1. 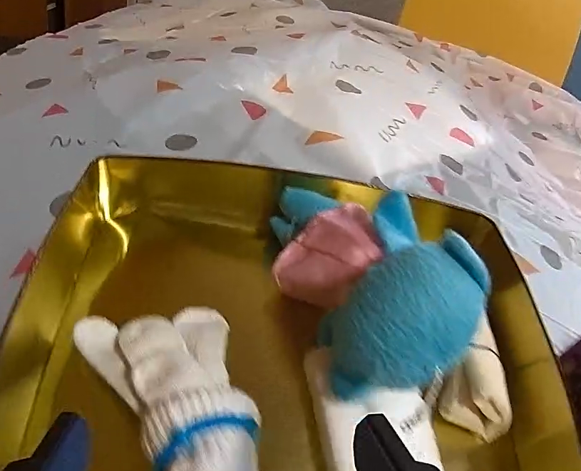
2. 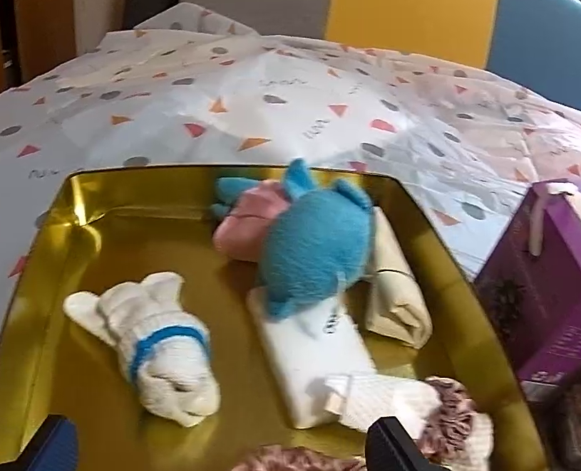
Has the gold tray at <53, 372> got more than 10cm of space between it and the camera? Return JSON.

{"estimate": true}

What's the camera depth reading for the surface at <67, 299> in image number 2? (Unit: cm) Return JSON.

{"estimate_cm": 26}

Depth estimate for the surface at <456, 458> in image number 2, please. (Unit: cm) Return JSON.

{"estimate_cm": 20}

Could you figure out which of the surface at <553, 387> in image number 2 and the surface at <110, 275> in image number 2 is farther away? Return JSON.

{"estimate": "surface at <110, 275> in image number 2"}

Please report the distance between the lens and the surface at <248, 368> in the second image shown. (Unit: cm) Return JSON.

{"estimate_cm": 25}

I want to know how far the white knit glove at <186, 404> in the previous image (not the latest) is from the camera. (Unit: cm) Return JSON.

{"estimate_cm": 16}

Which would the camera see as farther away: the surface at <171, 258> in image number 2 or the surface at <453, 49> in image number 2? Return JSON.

{"estimate": "surface at <453, 49> in image number 2"}

